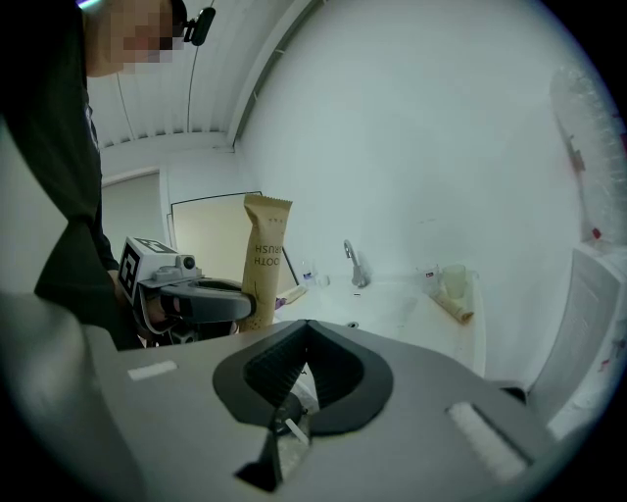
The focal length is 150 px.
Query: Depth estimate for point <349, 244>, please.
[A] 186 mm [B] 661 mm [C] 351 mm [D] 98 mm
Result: B
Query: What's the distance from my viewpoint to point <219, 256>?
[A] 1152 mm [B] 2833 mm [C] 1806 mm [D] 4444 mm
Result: A
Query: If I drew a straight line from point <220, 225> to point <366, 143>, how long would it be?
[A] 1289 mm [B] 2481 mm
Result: A
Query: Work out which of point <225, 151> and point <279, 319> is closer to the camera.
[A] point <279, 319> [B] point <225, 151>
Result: A
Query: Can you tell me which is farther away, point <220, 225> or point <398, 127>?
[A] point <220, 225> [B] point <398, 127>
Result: A
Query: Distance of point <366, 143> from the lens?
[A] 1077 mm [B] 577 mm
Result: B
